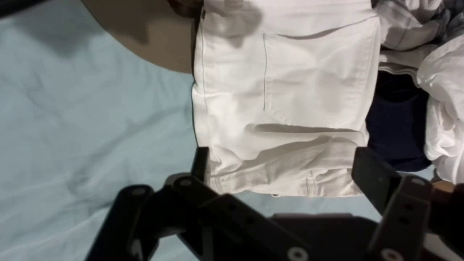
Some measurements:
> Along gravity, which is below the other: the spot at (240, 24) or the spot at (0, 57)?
the spot at (0, 57)
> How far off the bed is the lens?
13.3 in
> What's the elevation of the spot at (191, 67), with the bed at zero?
0.0 in
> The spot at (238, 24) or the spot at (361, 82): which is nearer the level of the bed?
the spot at (238, 24)
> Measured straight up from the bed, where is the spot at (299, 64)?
1.9 in
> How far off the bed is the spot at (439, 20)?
2.5 in
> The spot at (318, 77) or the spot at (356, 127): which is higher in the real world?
the spot at (356, 127)
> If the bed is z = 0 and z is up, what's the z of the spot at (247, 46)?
1.4 in
